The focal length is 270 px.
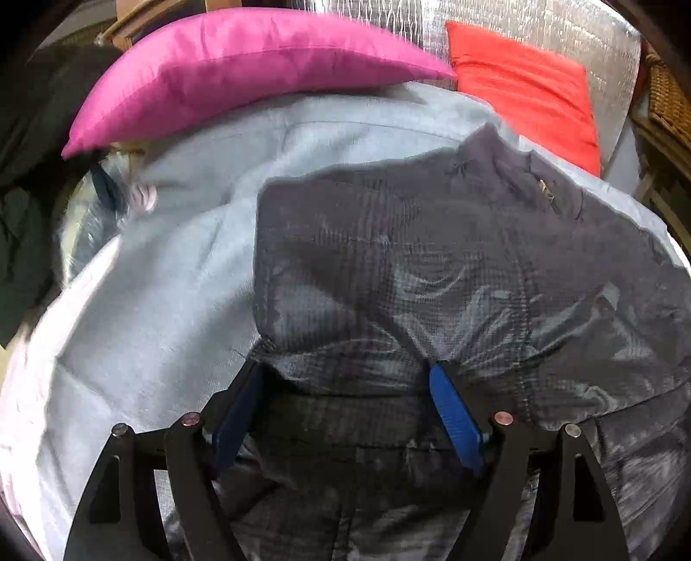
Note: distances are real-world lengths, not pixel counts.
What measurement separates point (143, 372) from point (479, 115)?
1.566 ft

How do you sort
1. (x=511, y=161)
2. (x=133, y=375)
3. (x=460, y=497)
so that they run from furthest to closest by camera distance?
1. (x=511, y=161)
2. (x=133, y=375)
3. (x=460, y=497)

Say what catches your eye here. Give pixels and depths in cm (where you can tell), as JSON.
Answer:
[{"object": "jacket", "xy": [454, 259], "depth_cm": 14.7}, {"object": "pink pillow", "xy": [242, 74]}, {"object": "red pillow", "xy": [527, 91]}, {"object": "pale blue bed cover", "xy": [164, 281], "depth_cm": 18.3}]

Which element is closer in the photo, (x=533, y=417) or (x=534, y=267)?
(x=533, y=417)

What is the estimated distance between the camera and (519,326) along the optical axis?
0.12 meters

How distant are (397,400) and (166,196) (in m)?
0.36

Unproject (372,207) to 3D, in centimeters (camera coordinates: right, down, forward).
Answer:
(1.7, -5.6, 16.6)

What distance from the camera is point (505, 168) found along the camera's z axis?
0.736 feet

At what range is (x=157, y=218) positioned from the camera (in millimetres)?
250

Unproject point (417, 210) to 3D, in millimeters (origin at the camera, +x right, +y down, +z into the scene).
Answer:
(48, -55, 168)

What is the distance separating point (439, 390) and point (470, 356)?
0.112ft

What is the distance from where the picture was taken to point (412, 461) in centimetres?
9.6

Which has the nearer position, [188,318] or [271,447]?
[271,447]

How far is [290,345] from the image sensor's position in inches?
4.87

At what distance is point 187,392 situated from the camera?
127 millimetres

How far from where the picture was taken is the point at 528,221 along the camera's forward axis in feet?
0.58

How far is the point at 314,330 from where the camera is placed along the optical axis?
0.408ft

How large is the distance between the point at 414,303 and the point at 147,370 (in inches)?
6.89
